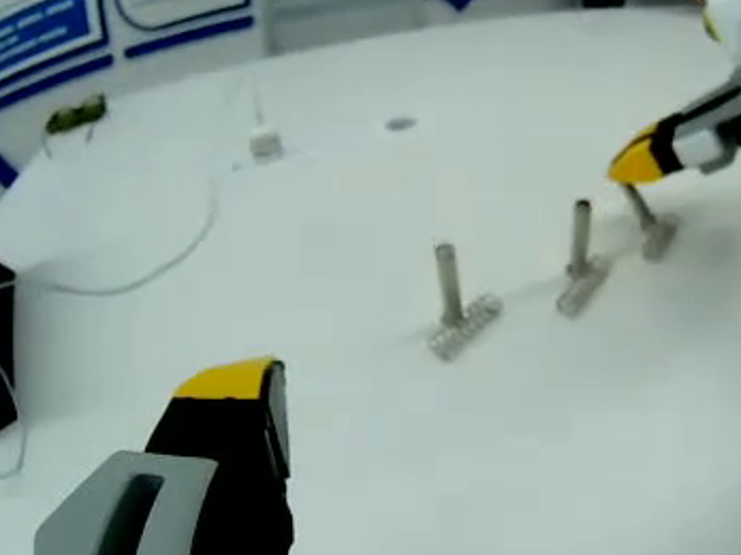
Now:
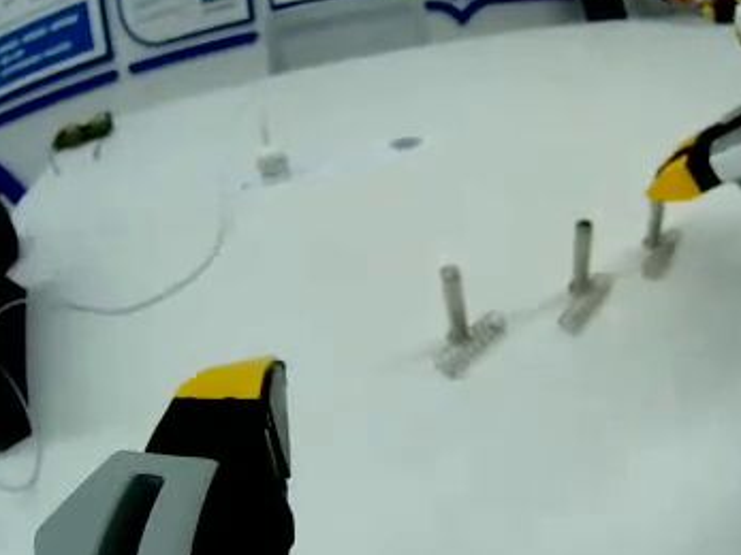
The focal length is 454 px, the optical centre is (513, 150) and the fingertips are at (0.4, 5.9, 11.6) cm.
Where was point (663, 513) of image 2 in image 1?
[663, 504]
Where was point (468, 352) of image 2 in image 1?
[463, 334]
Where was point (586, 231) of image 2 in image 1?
[585, 211]
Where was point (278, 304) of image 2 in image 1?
[271, 284]
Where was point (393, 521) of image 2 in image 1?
[388, 511]
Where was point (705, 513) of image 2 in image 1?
[706, 506]
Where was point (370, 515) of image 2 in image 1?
[364, 504]
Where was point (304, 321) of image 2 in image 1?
[297, 300]
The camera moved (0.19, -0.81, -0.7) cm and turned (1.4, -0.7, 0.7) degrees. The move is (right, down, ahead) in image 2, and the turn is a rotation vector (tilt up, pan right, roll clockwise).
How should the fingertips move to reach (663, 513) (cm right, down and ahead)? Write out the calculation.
Match in image 1: (663, 504)
Lens distortion: too large to triangulate
Estimated depth ≈ 15.8 cm
Right of the camera ≈ 7.2 cm
Down from the camera ≈ 17.6 cm
Offset = (right, down, depth) − fingertips = (7.2, 17.6, 15.8) − (0.4, 5.9, 11.6) = (6.8, 11.7, 4.2) cm
Would closing now pinch that exact spot? no
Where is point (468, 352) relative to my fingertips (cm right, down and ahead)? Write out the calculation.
Match in image 1: (463, 334)
Lens distortion: too large to triangulate
Estimated depth ≈ 26.6 cm
Right of the camera ≈ -2.8 cm
Down from the camera ≈ 12.8 cm
Offset = (right, down, depth) − fingertips = (-2.8, 12.8, 26.6) − (0.4, 5.9, 11.6) = (-3.2, 6.9, 15.0) cm
Would closing now pinch that exact spot? no
